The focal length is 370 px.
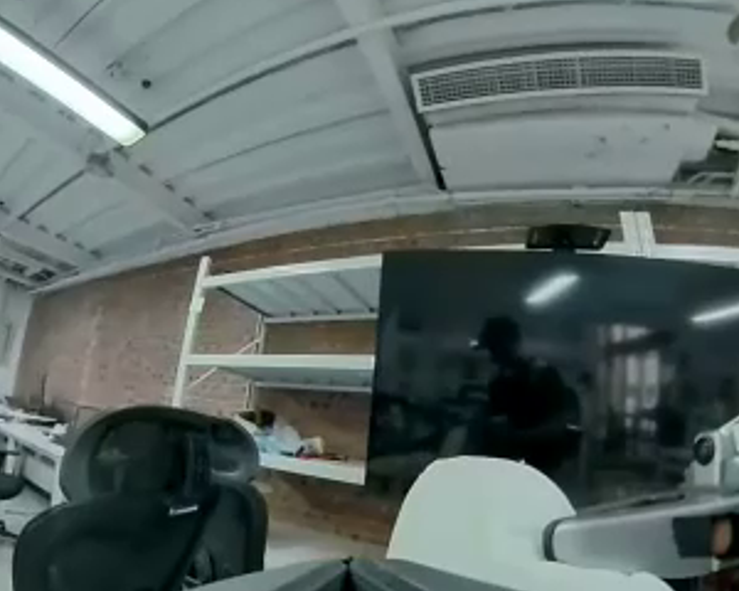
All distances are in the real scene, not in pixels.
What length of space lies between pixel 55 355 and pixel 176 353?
2.301 metres

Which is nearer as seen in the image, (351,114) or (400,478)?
(400,478)

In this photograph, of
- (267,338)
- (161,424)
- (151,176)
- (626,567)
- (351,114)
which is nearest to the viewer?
(626,567)

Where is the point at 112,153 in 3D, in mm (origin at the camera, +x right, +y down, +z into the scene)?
(-1827, -1122, 2403)

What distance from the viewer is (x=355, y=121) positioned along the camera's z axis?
7.230 ft

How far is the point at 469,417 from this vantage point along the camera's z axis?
915mm

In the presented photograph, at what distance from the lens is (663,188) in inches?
71.04

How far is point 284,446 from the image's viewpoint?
1.422 meters

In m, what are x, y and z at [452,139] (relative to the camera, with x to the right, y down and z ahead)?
(0.407, -0.787, 1.860)

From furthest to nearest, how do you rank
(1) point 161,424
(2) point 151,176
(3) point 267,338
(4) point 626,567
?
1. (2) point 151,176
2. (3) point 267,338
3. (1) point 161,424
4. (4) point 626,567

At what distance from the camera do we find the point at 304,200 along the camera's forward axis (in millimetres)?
2964

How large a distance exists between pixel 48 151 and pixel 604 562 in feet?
11.772

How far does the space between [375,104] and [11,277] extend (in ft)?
16.365

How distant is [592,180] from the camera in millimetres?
1931

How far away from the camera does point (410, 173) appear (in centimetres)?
256.7

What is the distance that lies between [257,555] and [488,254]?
1.002m

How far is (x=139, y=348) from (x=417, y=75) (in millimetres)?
2962

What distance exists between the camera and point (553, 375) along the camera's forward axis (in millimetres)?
903

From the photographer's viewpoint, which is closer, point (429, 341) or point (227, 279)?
point (429, 341)

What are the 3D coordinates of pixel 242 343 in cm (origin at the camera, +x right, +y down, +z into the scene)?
(-87.9, 31.3, 248.6)

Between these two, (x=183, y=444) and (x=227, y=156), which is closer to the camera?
(x=183, y=444)

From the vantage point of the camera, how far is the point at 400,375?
99.6cm

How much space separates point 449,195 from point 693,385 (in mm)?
1678
